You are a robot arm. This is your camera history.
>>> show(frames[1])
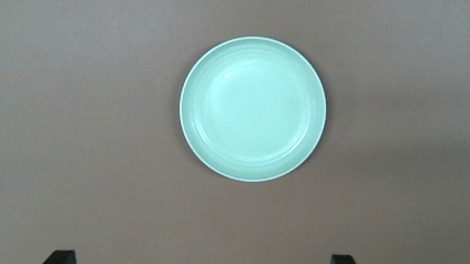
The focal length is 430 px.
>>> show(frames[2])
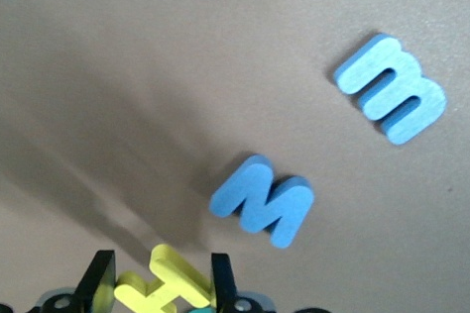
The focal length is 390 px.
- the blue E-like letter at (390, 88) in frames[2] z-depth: 13 cm
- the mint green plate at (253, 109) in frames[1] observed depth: 61 cm
